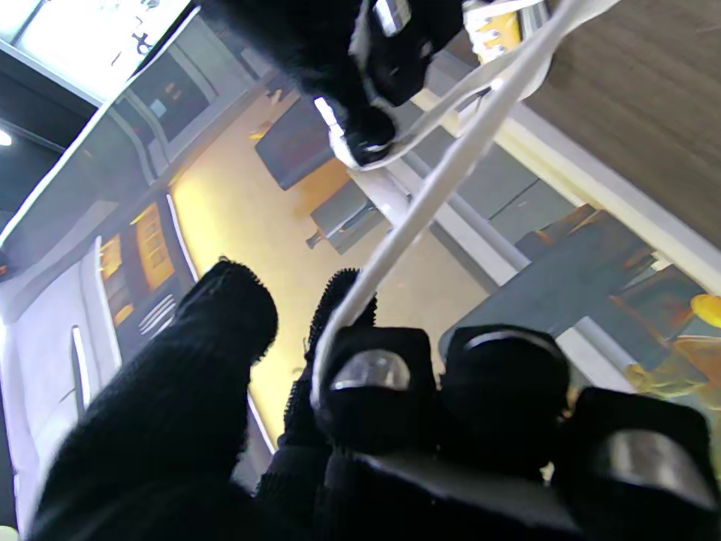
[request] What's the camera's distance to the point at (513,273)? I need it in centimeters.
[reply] Roughly 46.1 cm from the viewpoint.
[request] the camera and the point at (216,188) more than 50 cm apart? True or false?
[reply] True
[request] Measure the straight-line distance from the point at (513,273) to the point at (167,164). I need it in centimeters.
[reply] My estimate is 72.0 cm.
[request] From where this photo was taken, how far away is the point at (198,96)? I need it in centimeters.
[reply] Roughly 90.2 cm.
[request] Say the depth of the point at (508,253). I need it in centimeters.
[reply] Roughly 47.1 cm.
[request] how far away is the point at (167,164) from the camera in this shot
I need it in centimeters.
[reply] 86.2 cm from the camera.
